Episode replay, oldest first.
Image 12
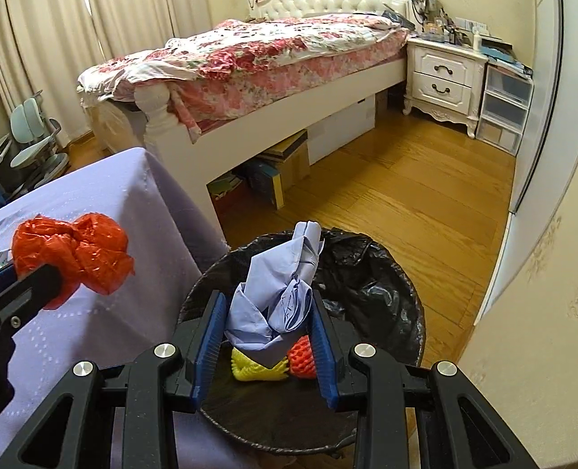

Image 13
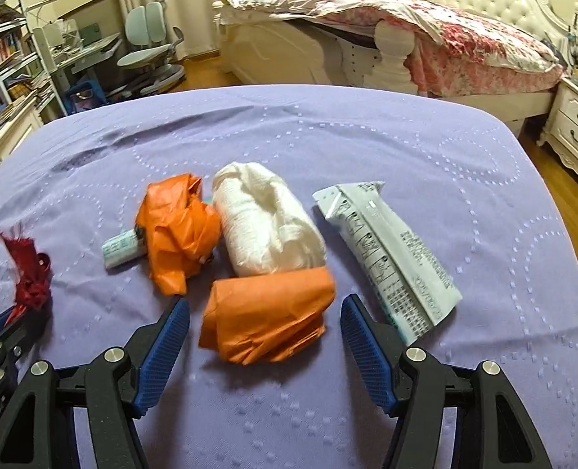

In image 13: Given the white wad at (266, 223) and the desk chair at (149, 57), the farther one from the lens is the desk chair.
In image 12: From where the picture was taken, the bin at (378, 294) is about 31 cm away.
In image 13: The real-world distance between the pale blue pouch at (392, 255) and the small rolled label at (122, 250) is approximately 14 cm.
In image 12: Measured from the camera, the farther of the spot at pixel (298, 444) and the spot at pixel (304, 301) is the spot at pixel (298, 444).
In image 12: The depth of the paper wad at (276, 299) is 11 cm.
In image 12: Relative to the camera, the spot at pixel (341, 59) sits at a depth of 102 cm.
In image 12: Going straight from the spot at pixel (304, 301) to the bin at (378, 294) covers 23 cm.
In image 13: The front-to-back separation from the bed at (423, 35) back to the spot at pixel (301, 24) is 32 cm.
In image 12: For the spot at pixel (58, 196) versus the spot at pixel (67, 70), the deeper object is the spot at pixel (67, 70).
